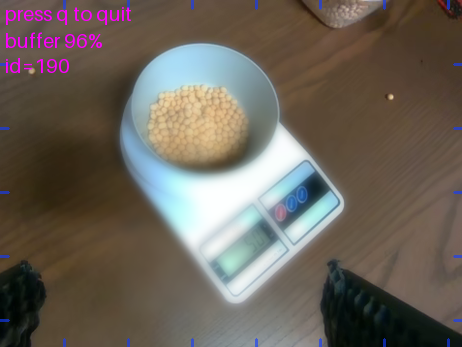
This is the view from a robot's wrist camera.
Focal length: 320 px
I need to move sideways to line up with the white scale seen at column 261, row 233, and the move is 2.8 inches to the right.
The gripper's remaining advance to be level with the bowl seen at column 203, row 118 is 8.1 inches.
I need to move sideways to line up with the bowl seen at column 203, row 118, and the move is 0.7 inches to the right.
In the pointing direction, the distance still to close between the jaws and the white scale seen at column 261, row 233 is 6.5 inches.
